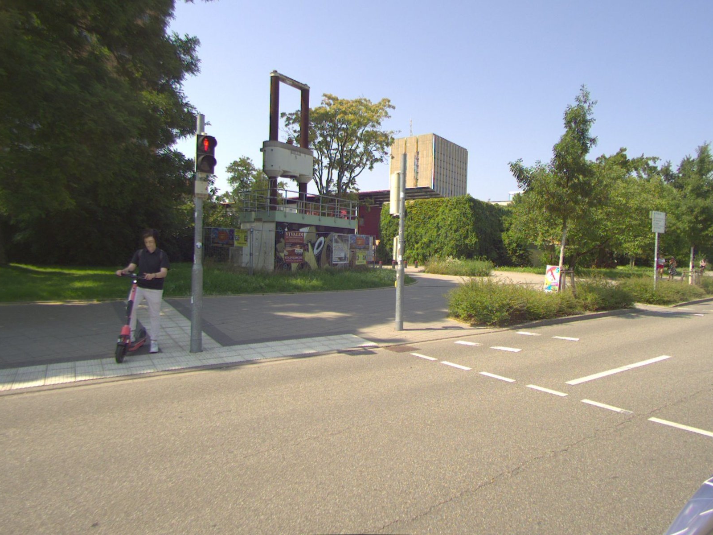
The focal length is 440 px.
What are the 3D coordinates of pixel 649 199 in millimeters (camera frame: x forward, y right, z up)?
(27220, 18219, 4062)

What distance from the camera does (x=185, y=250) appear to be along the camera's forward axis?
970 inches

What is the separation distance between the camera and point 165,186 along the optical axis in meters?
15.3

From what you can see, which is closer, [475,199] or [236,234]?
[236,234]

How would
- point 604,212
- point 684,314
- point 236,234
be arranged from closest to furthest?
point 684,314
point 236,234
point 604,212

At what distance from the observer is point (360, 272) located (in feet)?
61.4

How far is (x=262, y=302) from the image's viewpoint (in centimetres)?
1158

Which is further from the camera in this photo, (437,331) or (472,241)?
(472,241)

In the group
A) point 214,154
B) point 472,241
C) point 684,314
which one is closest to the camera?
point 214,154

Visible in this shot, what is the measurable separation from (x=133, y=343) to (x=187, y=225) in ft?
67.9

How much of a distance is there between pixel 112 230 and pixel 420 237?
82.7 ft

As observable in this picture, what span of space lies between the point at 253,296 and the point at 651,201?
26393mm

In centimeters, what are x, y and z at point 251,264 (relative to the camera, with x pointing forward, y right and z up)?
(1864, -440, 13)

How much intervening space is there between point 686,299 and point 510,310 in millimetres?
11015

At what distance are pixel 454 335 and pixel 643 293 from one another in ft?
37.6

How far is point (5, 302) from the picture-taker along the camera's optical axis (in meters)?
9.97

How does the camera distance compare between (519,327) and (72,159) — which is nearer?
(519,327)

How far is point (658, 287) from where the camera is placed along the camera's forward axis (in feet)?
53.0

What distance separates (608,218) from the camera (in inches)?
1321

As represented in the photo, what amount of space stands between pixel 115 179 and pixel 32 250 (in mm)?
10274

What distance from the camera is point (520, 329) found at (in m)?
9.52

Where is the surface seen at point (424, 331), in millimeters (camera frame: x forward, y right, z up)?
(8857, 1377, -1234)

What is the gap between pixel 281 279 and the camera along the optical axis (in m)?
15.4
